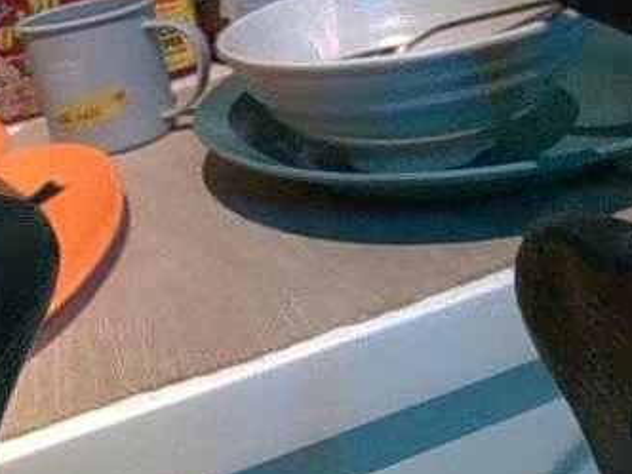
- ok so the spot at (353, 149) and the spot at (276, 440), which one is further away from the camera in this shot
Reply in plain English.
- Of the spot at (353, 149) and the spot at (276, 440), the one farther from the camera is the spot at (353, 149).
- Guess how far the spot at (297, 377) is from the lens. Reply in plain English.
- The depth of the spot at (297, 377) is 25.0 cm.
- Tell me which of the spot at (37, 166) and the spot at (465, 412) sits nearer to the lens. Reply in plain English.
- Weighing the spot at (37, 166) against the spot at (465, 412) for camera distance, the nearer is the spot at (465, 412).
